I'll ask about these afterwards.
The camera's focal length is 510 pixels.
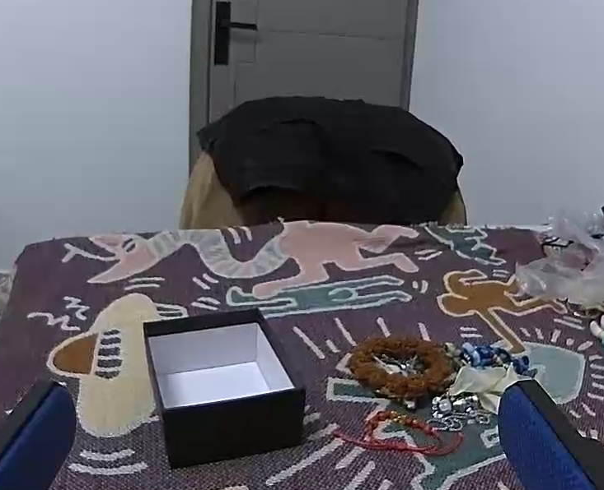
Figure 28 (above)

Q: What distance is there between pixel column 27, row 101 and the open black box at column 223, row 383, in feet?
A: about 5.3 ft
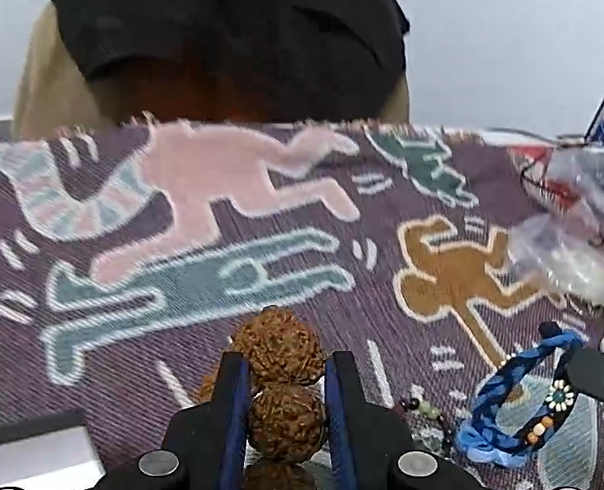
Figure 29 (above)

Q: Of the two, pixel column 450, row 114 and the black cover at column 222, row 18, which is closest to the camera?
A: the black cover at column 222, row 18
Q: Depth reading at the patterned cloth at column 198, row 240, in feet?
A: about 1.2 ft
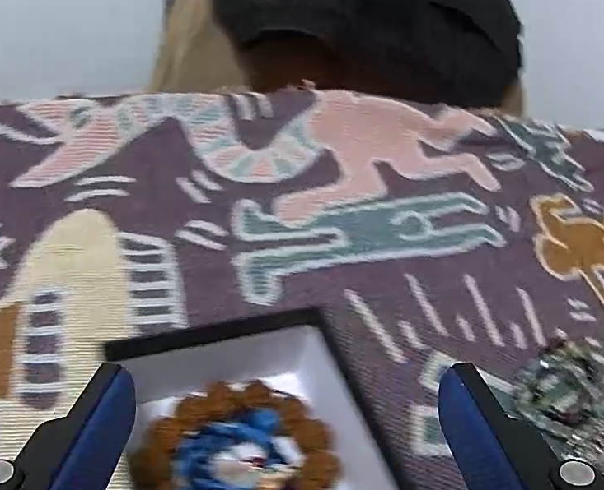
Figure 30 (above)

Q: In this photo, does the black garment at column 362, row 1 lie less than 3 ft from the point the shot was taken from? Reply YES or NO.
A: YES
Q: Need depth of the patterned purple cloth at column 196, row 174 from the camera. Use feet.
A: about 1.3 ft
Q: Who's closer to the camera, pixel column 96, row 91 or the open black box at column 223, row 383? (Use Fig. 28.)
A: the open black box at column 223, row 383
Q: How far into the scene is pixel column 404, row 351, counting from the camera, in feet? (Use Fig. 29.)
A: about 1.1 ft
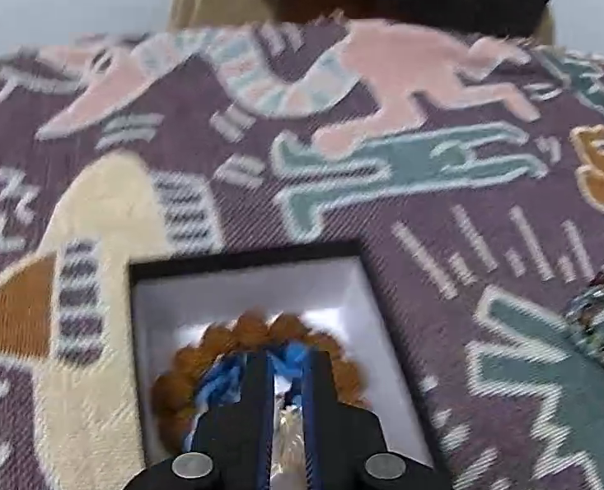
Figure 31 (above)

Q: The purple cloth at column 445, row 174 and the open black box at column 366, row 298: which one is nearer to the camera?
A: the open black box
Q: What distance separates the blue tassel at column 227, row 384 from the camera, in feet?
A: about 0.7 ft
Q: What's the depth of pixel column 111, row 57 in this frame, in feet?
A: about 1.2 ft
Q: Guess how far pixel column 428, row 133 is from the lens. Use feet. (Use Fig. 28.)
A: about 3.1 ft
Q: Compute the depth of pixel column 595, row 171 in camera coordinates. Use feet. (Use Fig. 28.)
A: about 3.7 ft
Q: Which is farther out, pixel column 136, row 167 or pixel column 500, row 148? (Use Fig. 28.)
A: pixel column 136, row 167
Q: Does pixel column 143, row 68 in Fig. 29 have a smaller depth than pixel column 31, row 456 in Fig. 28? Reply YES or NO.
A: NO
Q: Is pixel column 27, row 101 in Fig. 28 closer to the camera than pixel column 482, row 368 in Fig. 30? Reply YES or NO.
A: NO
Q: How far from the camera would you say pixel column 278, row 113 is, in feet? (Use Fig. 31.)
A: about 1.2 ft
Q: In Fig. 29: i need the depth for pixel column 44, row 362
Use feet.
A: about 0.9 ft
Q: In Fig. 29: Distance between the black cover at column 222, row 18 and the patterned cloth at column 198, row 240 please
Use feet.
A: about 1.1 ft
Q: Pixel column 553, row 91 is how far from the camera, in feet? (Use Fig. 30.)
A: about 3.8 ft
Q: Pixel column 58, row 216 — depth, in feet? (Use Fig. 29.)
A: about 1.2 ft
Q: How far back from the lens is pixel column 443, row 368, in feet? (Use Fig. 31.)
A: about 0.8 ft
